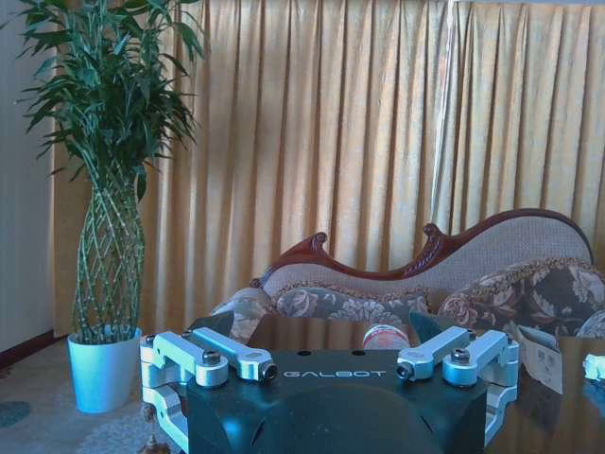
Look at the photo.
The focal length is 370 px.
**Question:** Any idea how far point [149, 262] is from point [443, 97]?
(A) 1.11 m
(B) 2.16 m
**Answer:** (B) 2.16 m

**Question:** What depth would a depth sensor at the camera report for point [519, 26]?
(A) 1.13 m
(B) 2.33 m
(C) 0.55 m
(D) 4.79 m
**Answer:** (B) 2.33 m

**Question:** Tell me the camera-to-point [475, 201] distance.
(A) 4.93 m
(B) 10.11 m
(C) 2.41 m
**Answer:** (C) 2.41 m

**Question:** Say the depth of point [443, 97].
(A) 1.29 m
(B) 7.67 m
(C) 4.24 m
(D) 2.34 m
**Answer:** (D) 2.34 m

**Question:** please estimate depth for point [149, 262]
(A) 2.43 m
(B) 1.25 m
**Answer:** (A) 2.43 m

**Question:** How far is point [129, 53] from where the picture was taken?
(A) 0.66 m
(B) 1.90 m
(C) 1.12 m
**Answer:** (B) 1.90 m

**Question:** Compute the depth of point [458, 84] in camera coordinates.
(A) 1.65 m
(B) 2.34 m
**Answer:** (B) 2.34 m

